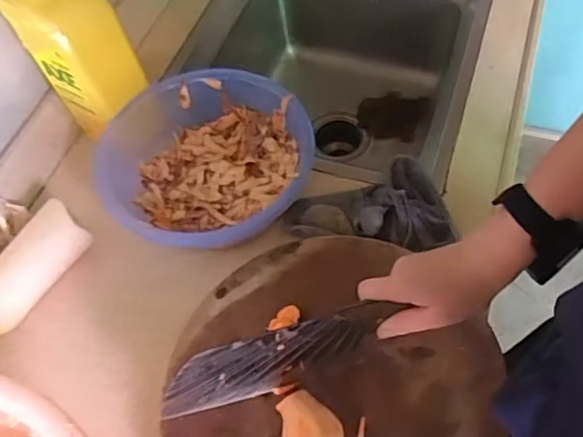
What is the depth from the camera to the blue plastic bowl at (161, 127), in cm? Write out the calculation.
Opposite edges: (94, 159), (314, 159)
Actual span parallel to the image plane ≈ 24.4 cm
Span in pixels = 314 - 94 = 220 px
Focal length ≈ 570 px
Depth = focal length * actual span / span in pixels = 570 * 24.4 / 220 = 63.2 cm
